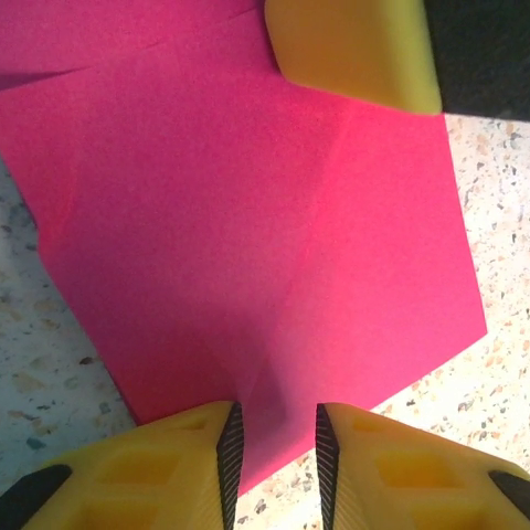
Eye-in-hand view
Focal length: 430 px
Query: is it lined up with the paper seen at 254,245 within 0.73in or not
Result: no
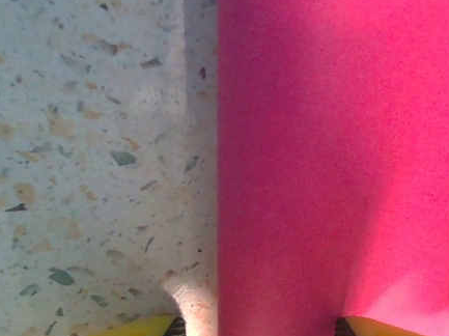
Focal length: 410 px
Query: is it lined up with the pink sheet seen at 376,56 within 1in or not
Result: no
